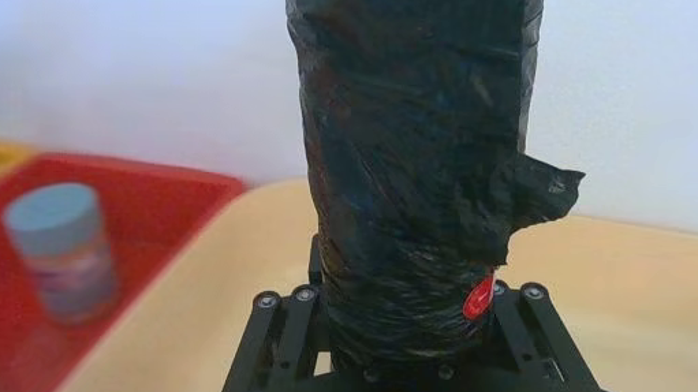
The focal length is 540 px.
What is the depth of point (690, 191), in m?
0.32
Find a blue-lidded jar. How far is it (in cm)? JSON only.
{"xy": [55, 226], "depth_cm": 31.0}
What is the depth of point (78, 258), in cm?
32.6
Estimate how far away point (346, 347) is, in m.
0.13
